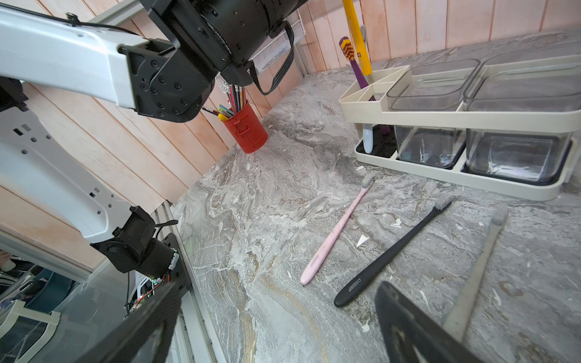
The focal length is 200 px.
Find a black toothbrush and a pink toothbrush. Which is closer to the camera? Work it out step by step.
Black toothbrush: at (362, 280), depth ~ 23.9 cm
Pink toothbrush: at (313, 266), depth ~ 28.0 cm
Comparison: 23.9 < 28.0
Answer: black toothbrush
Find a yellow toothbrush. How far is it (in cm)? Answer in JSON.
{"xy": [364, 53], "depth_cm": 28.8}
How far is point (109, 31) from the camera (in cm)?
20.9
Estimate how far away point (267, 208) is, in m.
0.42
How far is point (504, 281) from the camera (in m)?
0.18
